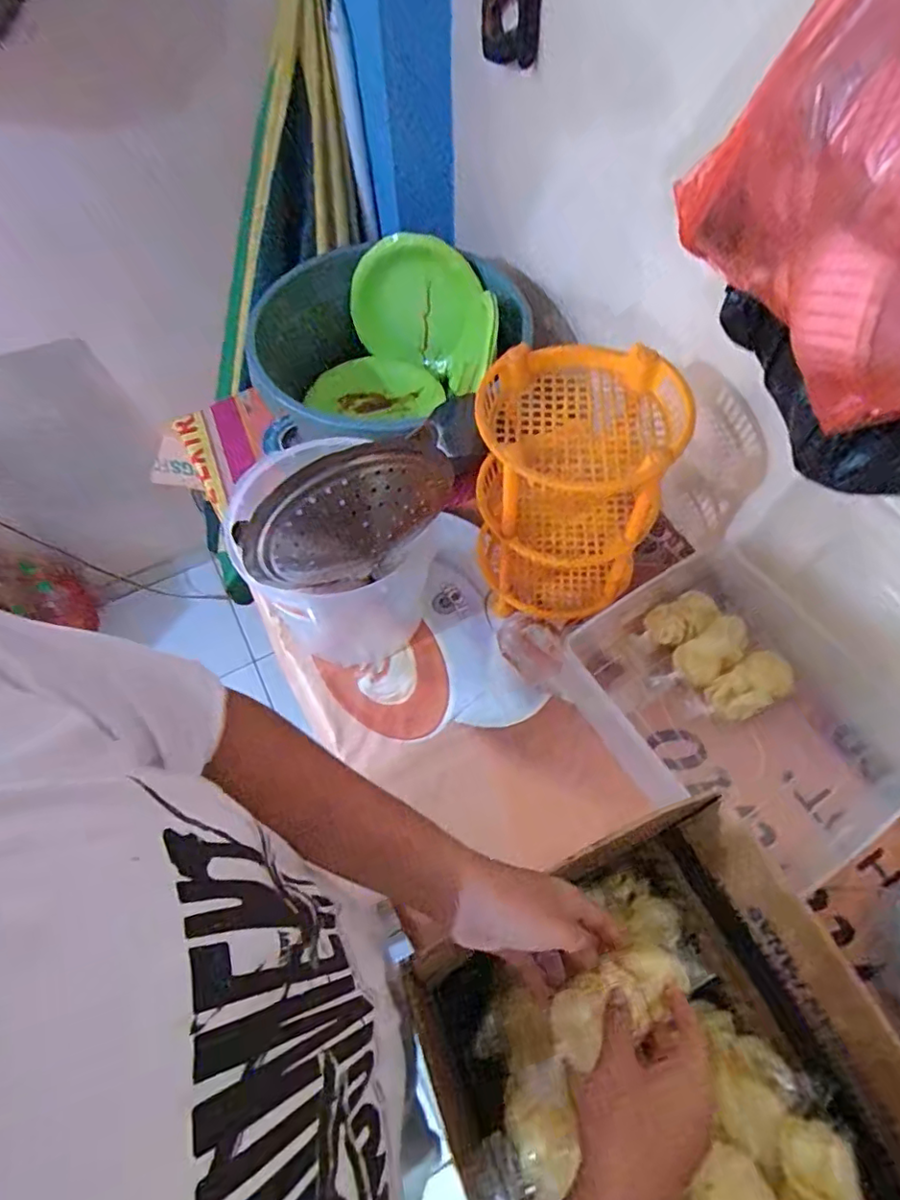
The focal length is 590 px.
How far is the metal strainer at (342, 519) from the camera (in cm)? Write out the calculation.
Opposite edges: (243, 569), (452, 465)
True span ≈ 22.8 cm
Span in pixels = √((452 − 243)² + (569 − 465)²) = 233 px
Distance from the camera = focal length × true span ÷ span in pixels = 590 × 22.8 ÷ 233 = 57.7 cm
